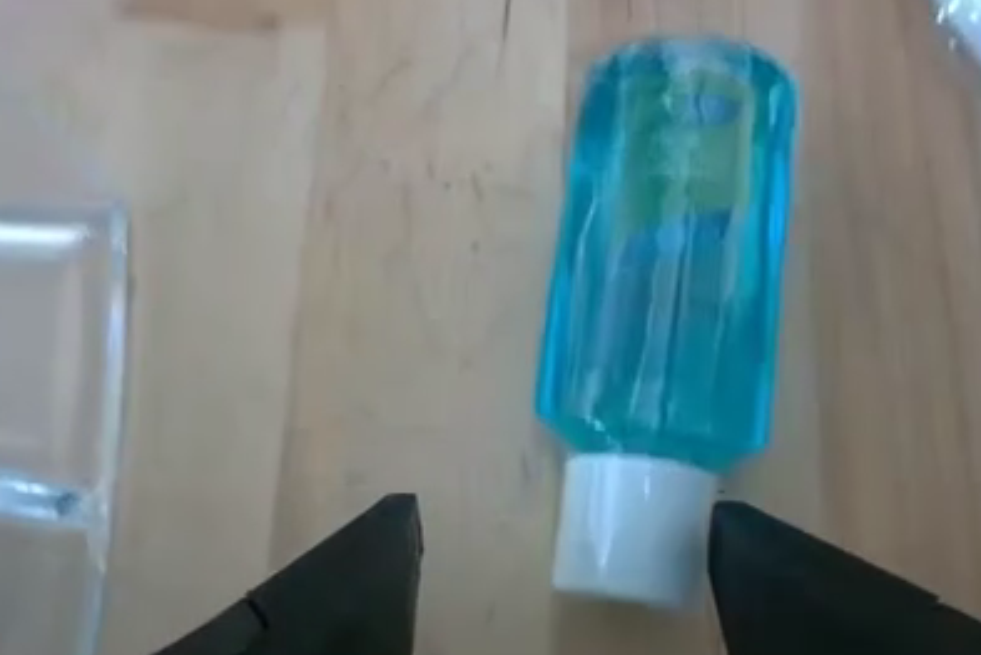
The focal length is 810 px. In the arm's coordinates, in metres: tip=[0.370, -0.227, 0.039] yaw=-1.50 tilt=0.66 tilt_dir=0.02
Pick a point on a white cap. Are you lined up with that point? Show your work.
White cap: pixel (638, 499)
Where the gripper would land if it went straight down: (558, 542)
Offset right in the picture ≈ 0.011 m
Offset up in the picture ≈ 0.006 m
Picture right, in the arm's axes = (cos(yaw), sin(yaw)) = (cos(-1.50), sin(-1.50)) = (0.071, -0.997)
Picture up, in the arm's axes = (-sin(yaw), cos(yaw)) = (0.997, 0.071)
Move = offset right · picture right + offset up · picture up = 0.011 · (0.071, -0.997) + 0.006 · (0.997, 0.071) = (0.007, -0.011) m
New position = tip + move = (0.370, -0.227) + (0.007, -0.011) = (0.377, -0.238) m
Length of the move = √(0.007² + (-0.011)²) = 0.013 m
Lined up (within 0.02 m)? 0.013 < 0.02, so yes
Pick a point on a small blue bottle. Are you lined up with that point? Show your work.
Small blue bottle: pixel (653, 392)
Where the gripper would land if it went straight down: (558, 542)
Offset right in the picture ≈ 0.015 m
Offset up in the picture ≈ 0.021 m
Picture right, in the arm's axes = (cos(yaw), sin(yaw)) = (cos(-1.50), sin(-1.50)) = (0.071, -0.997)
Picture up, in the arm's axes = (-sin(yaw), cos(yaw)) = (0.997, 0.071)
Move = offset right · picture right + offset up · picture up = 0.015 · (0.071, -0.997) + 0.021 · (0.997, 0.071) = (0.022, -0.013) m
New position = tip + move = (0.370, -0.227) + (0.022, -0.013) = (0.392, -0.240) m
Length of the move = √(0.022² + (-0.013)²) = 0.026 m
Lined up (within 0.02 m)? 0.026 ≥ 0.02, so no
